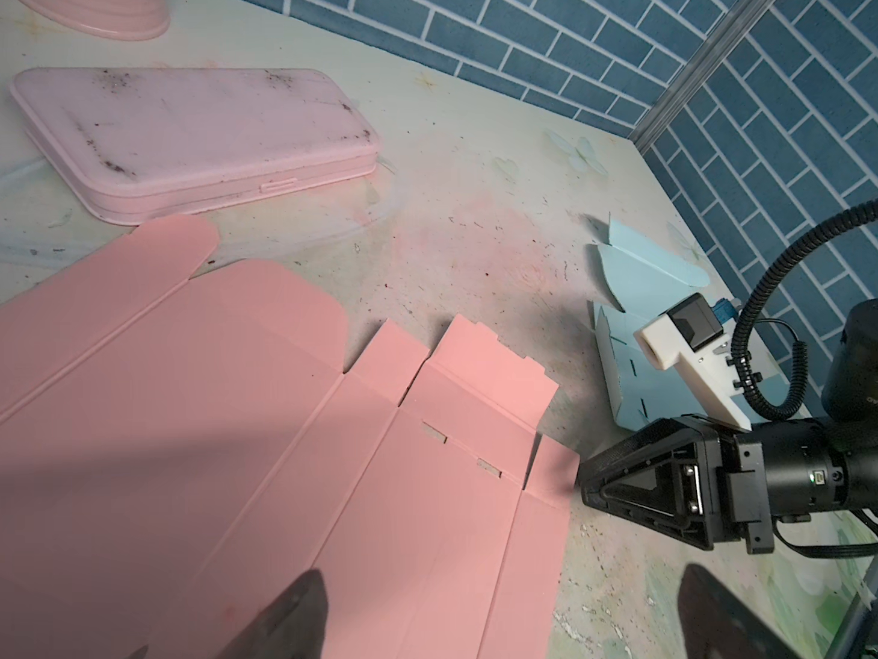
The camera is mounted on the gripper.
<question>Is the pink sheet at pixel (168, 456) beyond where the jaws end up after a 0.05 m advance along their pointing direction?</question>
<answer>yes</answer>
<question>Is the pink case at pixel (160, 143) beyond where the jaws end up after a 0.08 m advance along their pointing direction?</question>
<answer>yes</answer>
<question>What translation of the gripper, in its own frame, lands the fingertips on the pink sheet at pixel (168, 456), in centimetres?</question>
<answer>Move 15.9 cm left, 4.3 cm down and 9.6 cm forward.</answer>
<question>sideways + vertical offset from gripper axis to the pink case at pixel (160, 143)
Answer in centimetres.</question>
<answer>To line the gripper up with the pink case at pixel (160, 143) in its own frame, it should move 19.9 cm left and 8.3 cm up.</answer>
